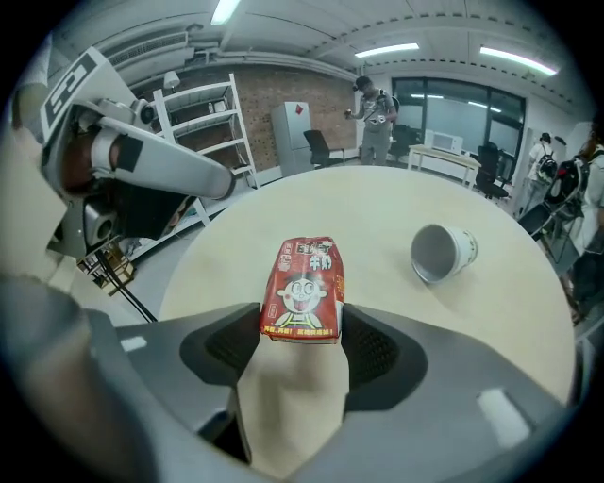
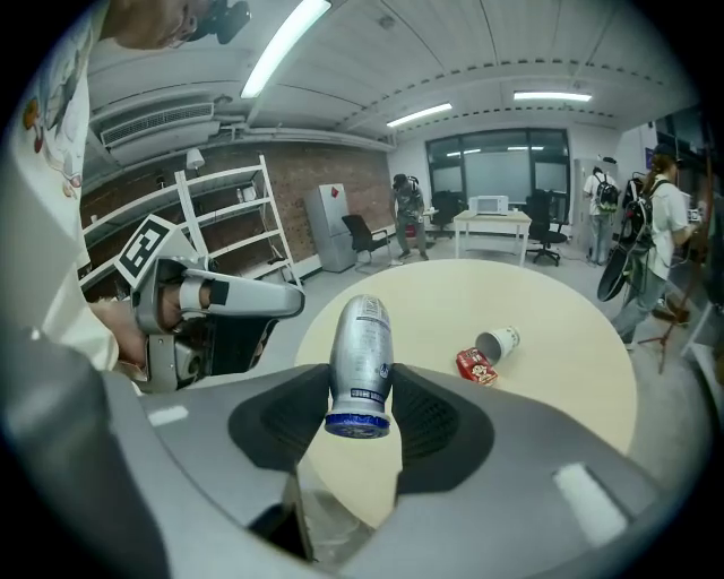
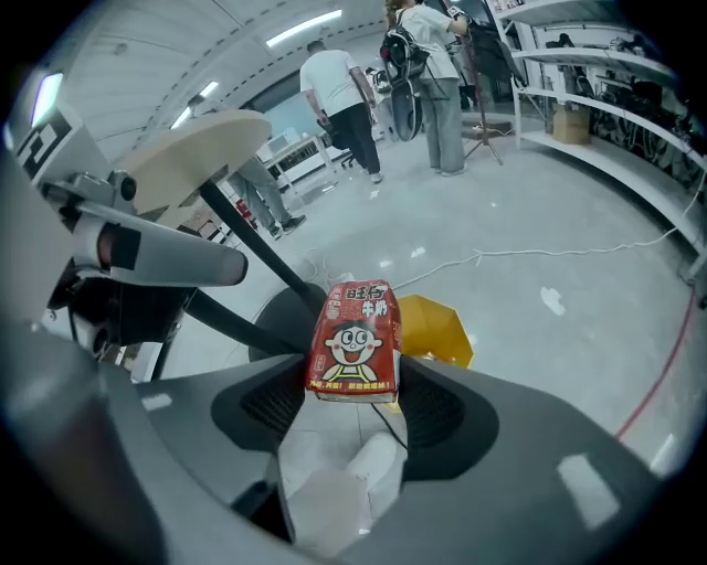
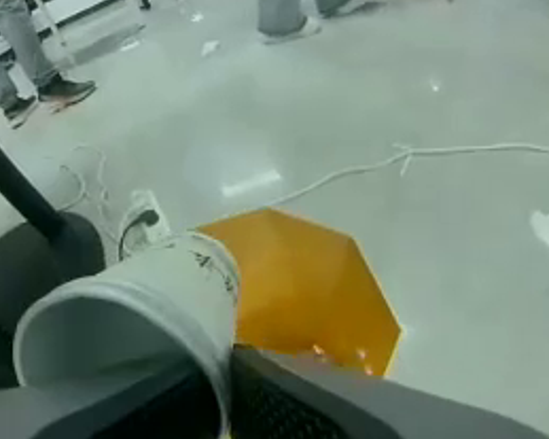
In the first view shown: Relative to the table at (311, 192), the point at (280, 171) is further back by 2565 mm.
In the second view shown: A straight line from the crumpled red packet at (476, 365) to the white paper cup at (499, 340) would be 65 mm long.
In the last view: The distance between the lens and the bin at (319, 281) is 351 mm.
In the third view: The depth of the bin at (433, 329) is 392 mm.
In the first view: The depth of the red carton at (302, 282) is 99 mm.
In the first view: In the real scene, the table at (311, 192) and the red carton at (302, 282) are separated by 357 mm, point to point.
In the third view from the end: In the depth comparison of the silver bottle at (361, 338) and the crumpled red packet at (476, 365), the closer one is the silver bottle.
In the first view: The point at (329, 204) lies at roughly 344 mm from the camera.
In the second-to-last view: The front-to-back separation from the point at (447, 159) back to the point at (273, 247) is 596 mm.
